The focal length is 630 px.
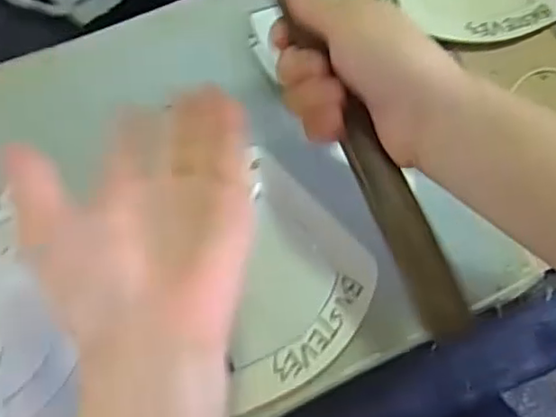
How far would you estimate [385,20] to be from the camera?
0.939 ft

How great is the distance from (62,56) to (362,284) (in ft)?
0.86

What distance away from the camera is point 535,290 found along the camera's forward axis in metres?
0.38

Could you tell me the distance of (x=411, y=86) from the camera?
0.929 ft

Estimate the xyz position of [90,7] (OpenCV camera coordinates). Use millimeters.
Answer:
(-148, -160, 499)

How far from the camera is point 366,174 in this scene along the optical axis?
30.4 centimetres

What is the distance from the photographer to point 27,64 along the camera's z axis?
1.412ft

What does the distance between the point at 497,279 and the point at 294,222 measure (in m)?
0.12

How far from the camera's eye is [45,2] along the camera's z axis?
0.49 meters

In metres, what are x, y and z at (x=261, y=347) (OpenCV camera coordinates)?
(-0.008, 0.075, 0.342)

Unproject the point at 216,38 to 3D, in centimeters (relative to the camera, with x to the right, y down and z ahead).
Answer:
(-4.5, -12.7, 46.3)

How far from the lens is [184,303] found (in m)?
0.24

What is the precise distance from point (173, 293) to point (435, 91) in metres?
0.14

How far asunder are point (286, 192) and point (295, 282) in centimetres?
5.6

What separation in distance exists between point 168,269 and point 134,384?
0.04m

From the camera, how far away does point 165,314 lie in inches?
9.24

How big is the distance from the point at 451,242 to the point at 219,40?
0.751 ft

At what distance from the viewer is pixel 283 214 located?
0.37 metres
